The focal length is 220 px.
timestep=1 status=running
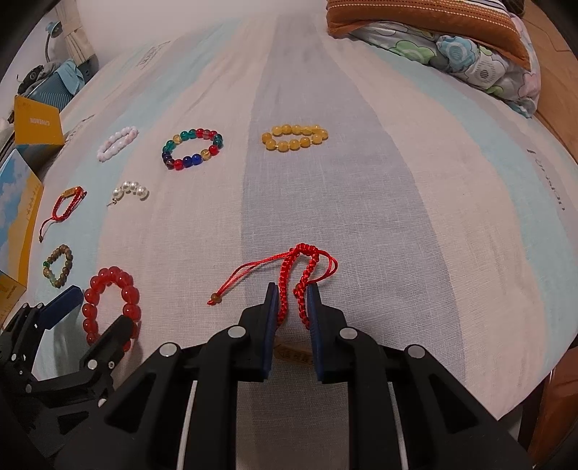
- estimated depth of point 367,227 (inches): 6.1
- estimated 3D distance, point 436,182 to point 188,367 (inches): 9.0
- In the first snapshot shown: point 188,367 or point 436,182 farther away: point 436,182
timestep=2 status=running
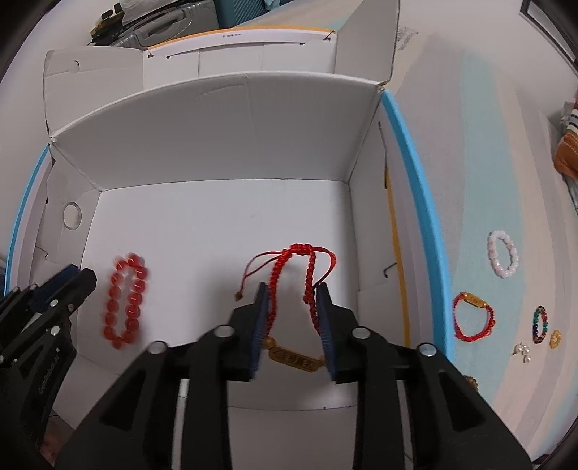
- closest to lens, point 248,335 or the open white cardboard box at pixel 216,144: point 248,335
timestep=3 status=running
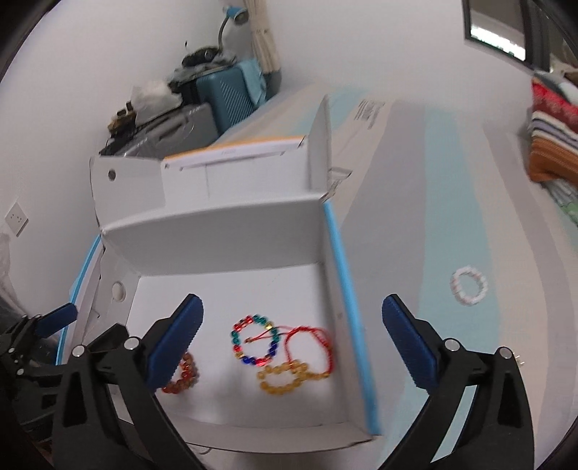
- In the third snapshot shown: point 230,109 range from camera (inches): 32.8
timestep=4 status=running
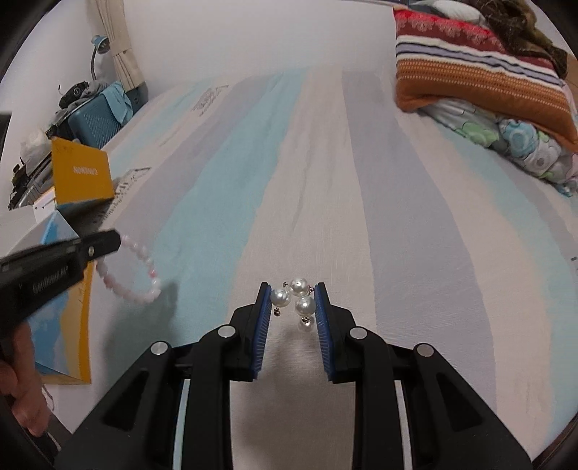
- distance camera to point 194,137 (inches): 20.8
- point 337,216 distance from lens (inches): 11.6
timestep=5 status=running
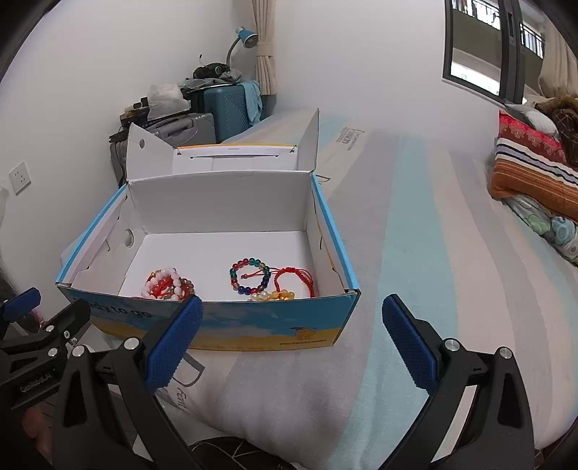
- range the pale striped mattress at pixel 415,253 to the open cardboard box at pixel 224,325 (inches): 14.2
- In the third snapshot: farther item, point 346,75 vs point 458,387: point 346,75
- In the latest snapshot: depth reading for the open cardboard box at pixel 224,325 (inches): 7.4
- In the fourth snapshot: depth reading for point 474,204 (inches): 11.7
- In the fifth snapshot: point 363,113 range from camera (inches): 42.3
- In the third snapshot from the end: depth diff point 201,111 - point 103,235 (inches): 18.6
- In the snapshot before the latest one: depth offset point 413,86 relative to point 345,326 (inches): 15.8
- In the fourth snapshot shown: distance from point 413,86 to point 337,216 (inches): 21.7
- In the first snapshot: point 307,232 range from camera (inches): 6.1
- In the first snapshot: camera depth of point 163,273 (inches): 5.5
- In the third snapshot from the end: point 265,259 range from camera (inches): 12.1
